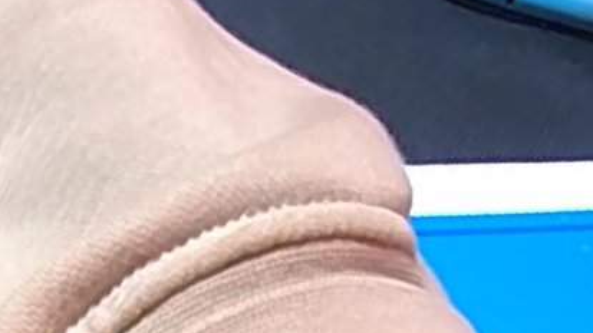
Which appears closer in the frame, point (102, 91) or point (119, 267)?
point (119, 267)

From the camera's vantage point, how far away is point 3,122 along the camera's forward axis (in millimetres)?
208

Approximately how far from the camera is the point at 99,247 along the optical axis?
15.6 centimetres

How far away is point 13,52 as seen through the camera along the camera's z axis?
21.2 cm

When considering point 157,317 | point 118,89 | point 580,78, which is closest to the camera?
point 157,317

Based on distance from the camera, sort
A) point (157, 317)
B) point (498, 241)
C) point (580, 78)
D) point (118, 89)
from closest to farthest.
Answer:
point (157, 317)
point (118, 89)
point (498, 241)
point (580, 78)

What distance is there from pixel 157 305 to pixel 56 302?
0.014 m

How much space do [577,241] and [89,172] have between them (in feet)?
0.411

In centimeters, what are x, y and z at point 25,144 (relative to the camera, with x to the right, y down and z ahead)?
(-4.9, -0.4, 20.2)

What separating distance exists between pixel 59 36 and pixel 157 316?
0.073 metres

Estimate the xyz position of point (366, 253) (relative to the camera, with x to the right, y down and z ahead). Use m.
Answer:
(0.011, 0.013, 0.166)

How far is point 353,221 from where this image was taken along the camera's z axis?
16.5 centimetres

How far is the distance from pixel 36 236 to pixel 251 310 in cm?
5.4

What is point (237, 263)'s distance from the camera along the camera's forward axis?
15.7cm

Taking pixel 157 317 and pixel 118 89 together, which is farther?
pixel 118 89

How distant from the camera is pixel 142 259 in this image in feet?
0.514

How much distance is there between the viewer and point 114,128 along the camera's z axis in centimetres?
18.7

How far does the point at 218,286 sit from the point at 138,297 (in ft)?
0.037

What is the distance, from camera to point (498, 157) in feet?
0.931

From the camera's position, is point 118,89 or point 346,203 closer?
point 346,203

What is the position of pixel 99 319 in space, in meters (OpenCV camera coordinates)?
(-0.027, 0.021, 0.155)

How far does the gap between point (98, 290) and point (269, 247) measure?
2.5 centimetres

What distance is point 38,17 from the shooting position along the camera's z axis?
21.2 centimetres
